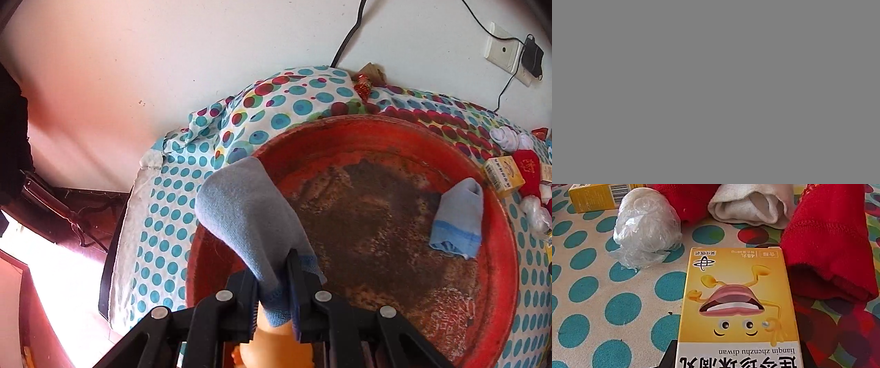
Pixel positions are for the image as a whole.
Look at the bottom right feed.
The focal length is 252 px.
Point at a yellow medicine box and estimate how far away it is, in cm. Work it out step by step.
Pixel: (739, 326)
Edges: (678, 335), (798, 332)
Size in the image = √((798 - 678)² + (335 - 332)²) = 120 px
True size ≈ 5.0 cm
Distance from the camera = focal length · true size / size in the image = 252 · 5.0 / 120 = 10.5 cm
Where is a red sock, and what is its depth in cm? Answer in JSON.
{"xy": [829, 228], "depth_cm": 12.8}
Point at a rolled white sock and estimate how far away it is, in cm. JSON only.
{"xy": [751, 204], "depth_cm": 17.3}
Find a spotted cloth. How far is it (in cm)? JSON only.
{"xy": [555, 334], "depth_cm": 12.9}
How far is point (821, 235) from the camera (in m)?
0.13
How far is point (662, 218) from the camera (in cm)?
15.7
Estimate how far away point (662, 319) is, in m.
0.14
